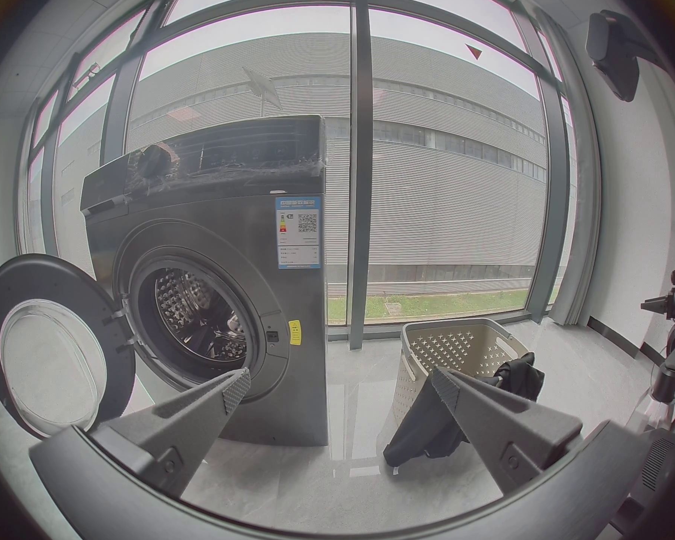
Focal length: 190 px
Query: depth of the surface at (385, 349)
In mm, please.
Result: Around 994 mm.
Query: Which one is more distant from the lens: the surface at (303, 313) or the surface at (346, 322)?
Result: The surface at (346, 322), by depth.
Query: Which sits further from the lens, the surface at (493, 271) or the surface at (415, 127)?
Result: The surface at (493, 271), by depth.
Query: What is the distance between the camera and the surface at (480, 341)? In mm, please.
Result: 609 mm or so.
Query: Need depth of the surface at (300, 307) from the camera. In mm, please.
Result: I'd estimate 328 mm.
